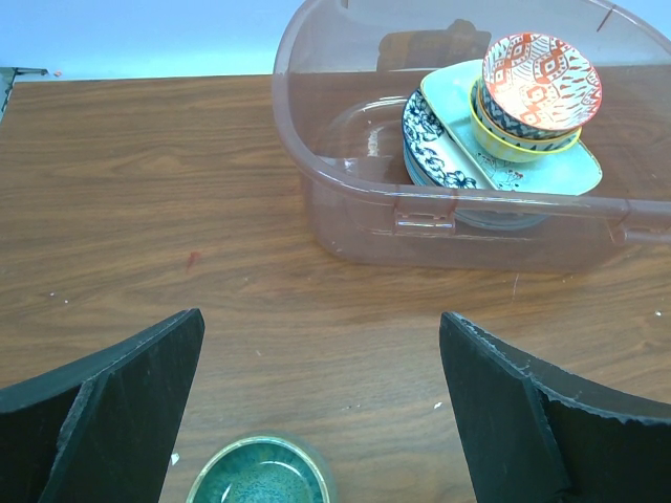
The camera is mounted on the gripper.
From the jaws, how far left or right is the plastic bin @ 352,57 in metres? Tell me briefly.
Just about 0.024 meters to the right.
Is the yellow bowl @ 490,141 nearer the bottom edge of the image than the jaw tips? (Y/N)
N.
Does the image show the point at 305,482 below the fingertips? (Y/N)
Y.
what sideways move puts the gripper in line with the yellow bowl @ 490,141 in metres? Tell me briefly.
Should be 0.163 meters to the right.
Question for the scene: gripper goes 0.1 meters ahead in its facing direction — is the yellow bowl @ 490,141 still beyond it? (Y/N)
Y.
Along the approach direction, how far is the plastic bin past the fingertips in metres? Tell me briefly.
About 0.437 meters along the axis.
